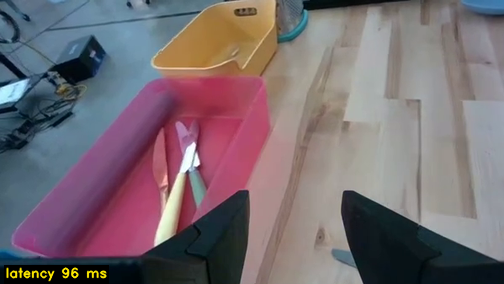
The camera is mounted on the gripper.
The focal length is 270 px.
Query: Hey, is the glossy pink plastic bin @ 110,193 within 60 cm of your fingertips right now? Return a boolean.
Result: True
